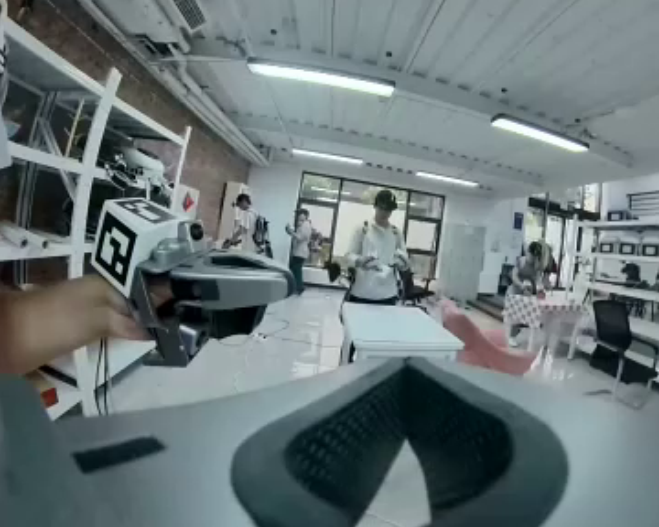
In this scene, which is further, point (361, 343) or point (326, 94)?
point (326, 94)

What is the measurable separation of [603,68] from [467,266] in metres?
4.156

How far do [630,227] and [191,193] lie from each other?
4.743 meters

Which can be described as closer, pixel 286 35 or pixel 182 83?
pixel 286 35

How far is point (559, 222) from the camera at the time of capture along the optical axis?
4.284 meters

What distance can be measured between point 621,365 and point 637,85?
224.9 cm

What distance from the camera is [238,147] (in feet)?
14.736

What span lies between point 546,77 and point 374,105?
186.1 centimetres

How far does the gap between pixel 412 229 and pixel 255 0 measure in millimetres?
4097

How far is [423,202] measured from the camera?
471.4 cm

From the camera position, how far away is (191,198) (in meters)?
2.578

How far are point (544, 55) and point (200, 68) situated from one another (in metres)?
3.307

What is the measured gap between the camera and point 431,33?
1.470 metres

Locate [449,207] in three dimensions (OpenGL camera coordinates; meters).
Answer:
(2.161, 1.010, -4.657)

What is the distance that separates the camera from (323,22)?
164.2 cm

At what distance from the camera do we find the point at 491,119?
1904mm

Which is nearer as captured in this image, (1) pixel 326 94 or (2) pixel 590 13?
(2) pixel 590 13

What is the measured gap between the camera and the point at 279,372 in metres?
2.432

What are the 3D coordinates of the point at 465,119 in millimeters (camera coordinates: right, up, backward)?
(1479, 1634, -2604)

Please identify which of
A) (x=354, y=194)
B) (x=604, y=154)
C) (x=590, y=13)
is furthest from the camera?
(x=354, y=194)

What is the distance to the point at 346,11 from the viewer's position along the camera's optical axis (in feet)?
4.847

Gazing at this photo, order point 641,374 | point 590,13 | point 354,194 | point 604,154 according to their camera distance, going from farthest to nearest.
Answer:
point 354,194 > point 604,154 > point 641,374 > point 590,13

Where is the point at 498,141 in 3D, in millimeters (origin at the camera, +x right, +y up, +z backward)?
(2155, 1595, -2935)
